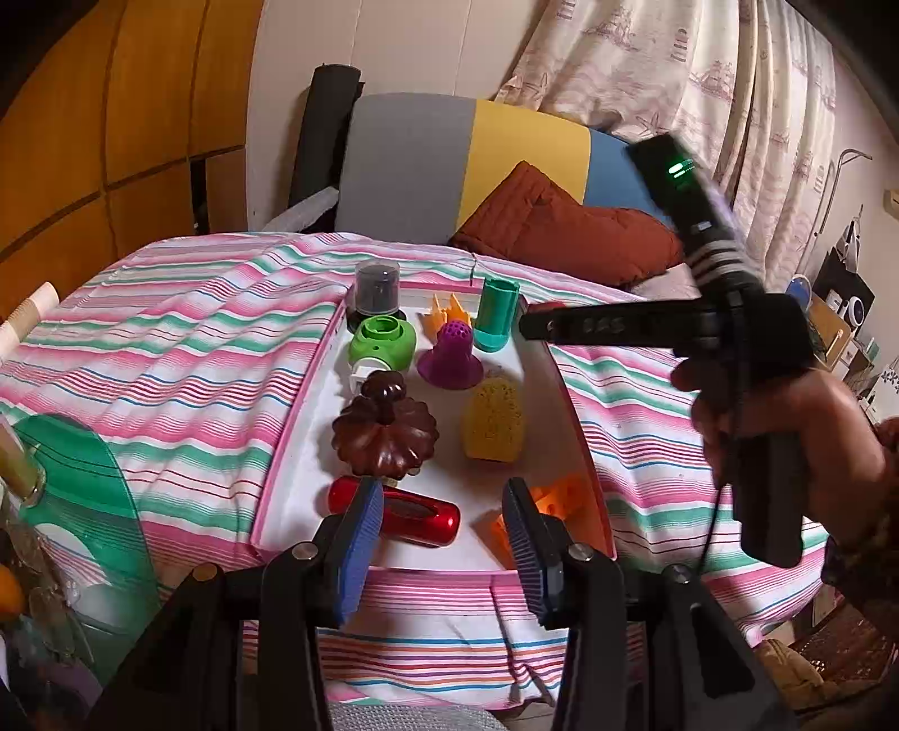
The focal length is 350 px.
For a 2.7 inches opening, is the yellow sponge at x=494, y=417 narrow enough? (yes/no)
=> yes
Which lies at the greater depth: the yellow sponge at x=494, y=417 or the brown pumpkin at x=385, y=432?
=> The yellow sponge sits farther back.
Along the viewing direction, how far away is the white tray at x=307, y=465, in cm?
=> 20.8 centimetres or so.
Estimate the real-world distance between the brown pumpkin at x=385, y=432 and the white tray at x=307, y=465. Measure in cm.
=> It comes to 6.2 centimetres.
